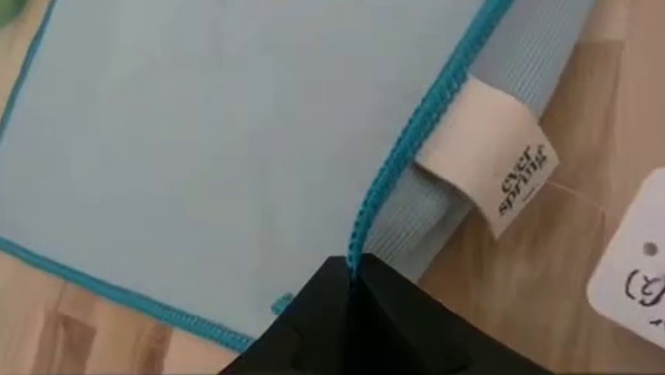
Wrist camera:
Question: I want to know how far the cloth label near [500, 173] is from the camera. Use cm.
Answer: 12.5

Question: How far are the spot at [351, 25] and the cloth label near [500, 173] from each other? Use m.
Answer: 0.086

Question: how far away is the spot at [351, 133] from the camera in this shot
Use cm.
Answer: 16.8

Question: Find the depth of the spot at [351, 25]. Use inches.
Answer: 7.1

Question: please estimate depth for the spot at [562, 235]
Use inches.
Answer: 5.1

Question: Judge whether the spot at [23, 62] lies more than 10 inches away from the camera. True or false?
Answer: True

